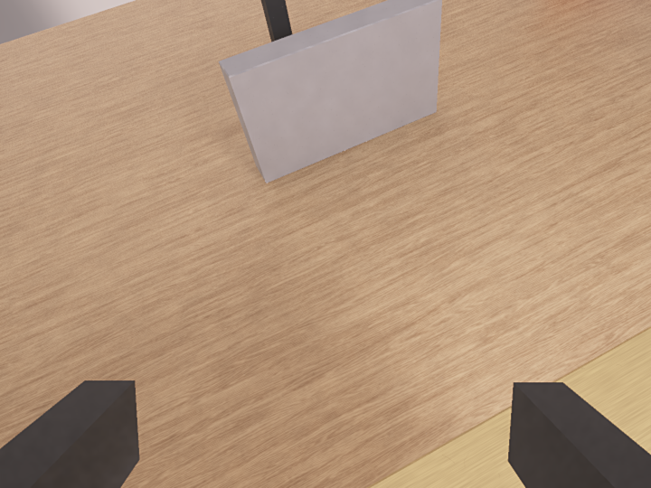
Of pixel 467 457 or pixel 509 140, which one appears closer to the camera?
pixel 467 457

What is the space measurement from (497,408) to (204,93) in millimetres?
2000

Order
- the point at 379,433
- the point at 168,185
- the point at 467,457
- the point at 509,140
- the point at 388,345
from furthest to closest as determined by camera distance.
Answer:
the point at 168,185 > the point at 509,140 > the point at 388,345 > the point at 379,433 > the point at 467,457

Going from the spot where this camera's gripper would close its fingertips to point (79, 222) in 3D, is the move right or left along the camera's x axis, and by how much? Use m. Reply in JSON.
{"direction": "left", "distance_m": 0.995}

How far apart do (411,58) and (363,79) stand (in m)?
0.206

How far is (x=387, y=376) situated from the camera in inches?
42.90

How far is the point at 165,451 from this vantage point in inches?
41.56

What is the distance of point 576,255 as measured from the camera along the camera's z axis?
4.045ft

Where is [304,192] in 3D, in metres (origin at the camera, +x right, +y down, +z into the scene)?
(-0.081, -0.198, 1.596)

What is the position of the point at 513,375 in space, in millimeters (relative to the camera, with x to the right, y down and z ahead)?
(467, 328, 1042)

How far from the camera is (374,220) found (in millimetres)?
1447

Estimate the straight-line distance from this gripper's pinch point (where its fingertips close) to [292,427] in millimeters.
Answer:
1034

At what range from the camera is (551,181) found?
4.707 feet

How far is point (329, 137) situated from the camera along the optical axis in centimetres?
164.0

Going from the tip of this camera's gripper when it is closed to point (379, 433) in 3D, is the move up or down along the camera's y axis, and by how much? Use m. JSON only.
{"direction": "down", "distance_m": 0.413}

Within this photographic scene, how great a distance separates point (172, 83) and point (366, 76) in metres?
1.333

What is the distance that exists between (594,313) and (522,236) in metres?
0.302

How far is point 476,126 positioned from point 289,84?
78.2cm

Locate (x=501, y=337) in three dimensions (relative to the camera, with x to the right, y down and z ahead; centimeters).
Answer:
(46.6, 24.8, 110.9)

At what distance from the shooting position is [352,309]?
1.234m

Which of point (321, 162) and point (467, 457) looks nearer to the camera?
point (467, 457)

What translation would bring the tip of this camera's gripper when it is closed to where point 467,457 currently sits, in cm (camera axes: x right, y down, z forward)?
(13.9, 16.6, 30.5)

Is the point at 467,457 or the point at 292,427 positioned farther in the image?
the point at 292,427

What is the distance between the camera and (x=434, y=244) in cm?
134.0

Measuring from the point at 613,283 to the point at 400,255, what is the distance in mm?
588

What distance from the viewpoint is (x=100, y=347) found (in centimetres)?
128.7

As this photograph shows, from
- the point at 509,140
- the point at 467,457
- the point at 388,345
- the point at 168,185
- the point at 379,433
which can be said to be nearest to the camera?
the point at 467,457
